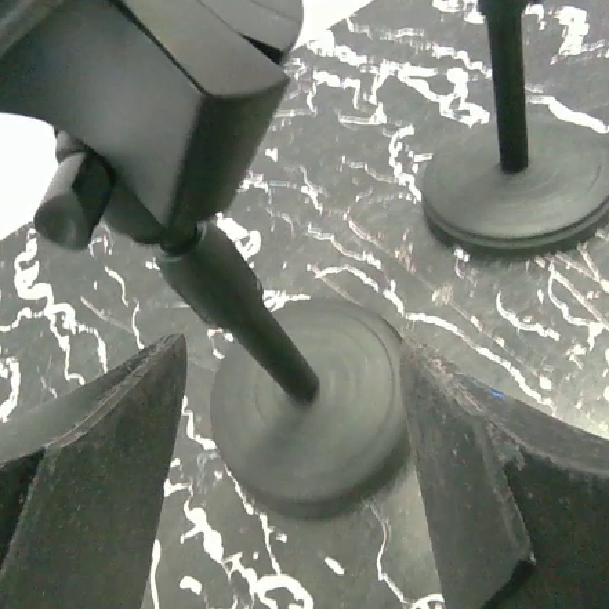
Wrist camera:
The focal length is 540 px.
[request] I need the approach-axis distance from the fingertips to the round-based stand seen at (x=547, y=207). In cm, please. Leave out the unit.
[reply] 14.4
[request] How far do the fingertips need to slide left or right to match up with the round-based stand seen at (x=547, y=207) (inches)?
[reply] right: 5.5
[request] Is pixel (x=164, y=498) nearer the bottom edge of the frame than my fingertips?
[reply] yes
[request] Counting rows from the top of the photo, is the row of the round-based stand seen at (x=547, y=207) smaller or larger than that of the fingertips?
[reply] smaller
